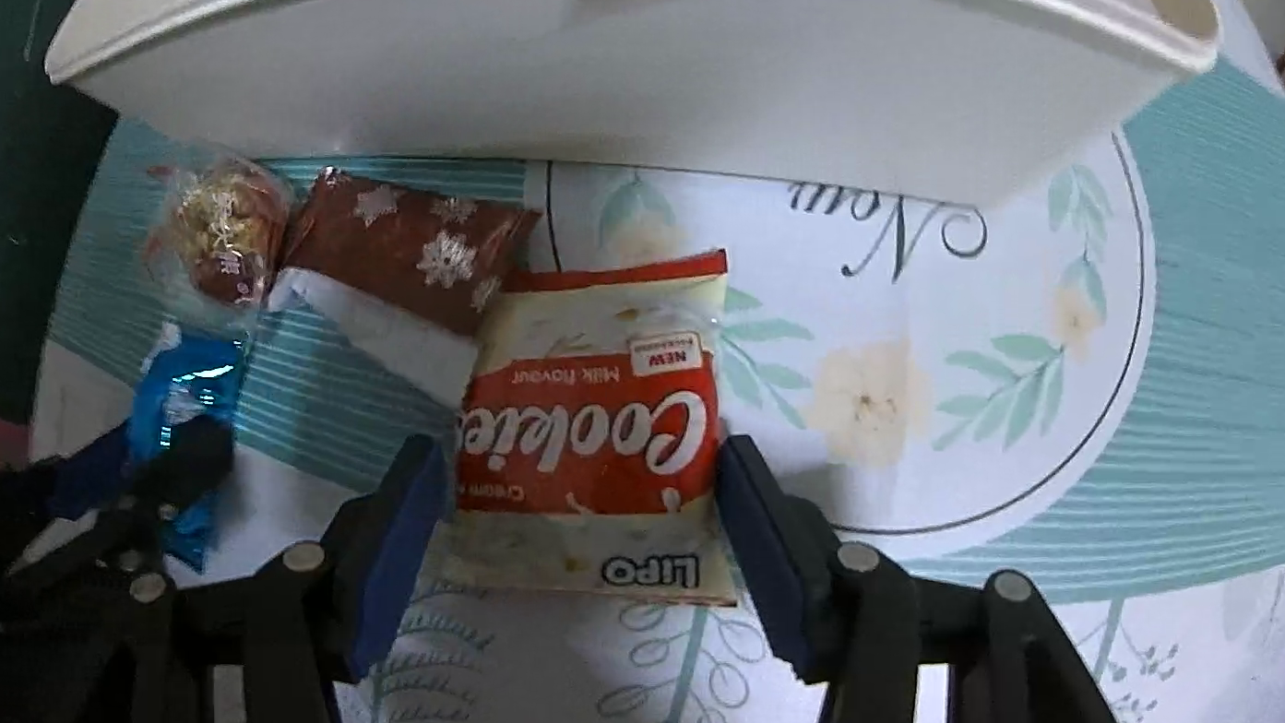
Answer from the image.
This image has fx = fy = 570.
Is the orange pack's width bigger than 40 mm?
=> Yes
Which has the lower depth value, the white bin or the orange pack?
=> white bin
